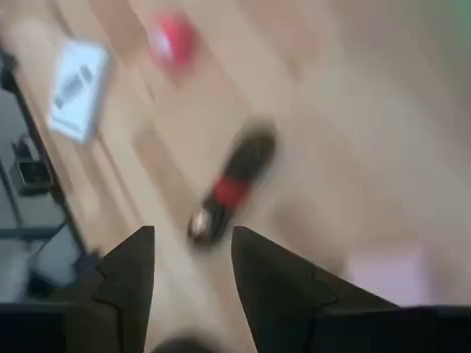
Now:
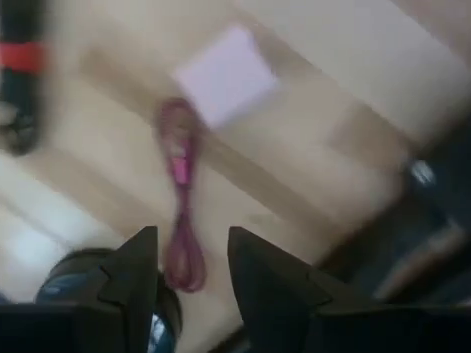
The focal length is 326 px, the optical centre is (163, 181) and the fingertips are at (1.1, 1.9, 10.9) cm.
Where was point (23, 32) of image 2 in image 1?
[242, 176]
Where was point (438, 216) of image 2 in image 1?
out of view
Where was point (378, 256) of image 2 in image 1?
out of view
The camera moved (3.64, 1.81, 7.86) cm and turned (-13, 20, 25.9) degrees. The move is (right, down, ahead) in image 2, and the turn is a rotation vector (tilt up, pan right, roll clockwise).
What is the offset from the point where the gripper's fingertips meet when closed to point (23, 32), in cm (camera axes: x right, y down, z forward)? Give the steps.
In image 1: (242, 176)
Lens distortion: small
Without the rotation = (242, 176) rotated by (13, -20, -25.9) degrees = (103, 94)
Shift in x = 103 - 23 = 80 px
Pixels from centre = 103 - 163 = -60 px
Depth = (focal length * move right - pixels from centre * move ahead) / shift = (326 * 3.64 - (-60) * 7.86) / 80 = (1186.64 - (-471.6)) / 80 = 1658.24 / 80 = 20.7 cm
Right of the camera = (x - centre x) * depth / focal length = (23 - 163) * 20.7 / 326 = -8.9 cm
Down from the camera = (y - centre y) * depth / focal length = (32 - 181) * 20.7 / 326 = -9.5 cm
Offset = (right, down, depth) - fingertips = (-8.9, -9.5, 20.7) - (1.1, 1.9, 10.9) = (-10.0, -11.4, 9.8) cm
Is that point where the fingertips would close? no
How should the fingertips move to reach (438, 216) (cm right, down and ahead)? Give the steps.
In image 1: out of view, so can't triangulate
Depth by eye: about 18.2 cm
Right of the camera: about 15.6 cm
Down from the camera: about 2.0 cm
Offset = (right, down, depth) - fingertips = (15.6, 2.0, 18.2) - (1.1, 1.9, 10.9) = (14.5, 0.1, 7.3) cm
Is that point where the fingertips would close? no
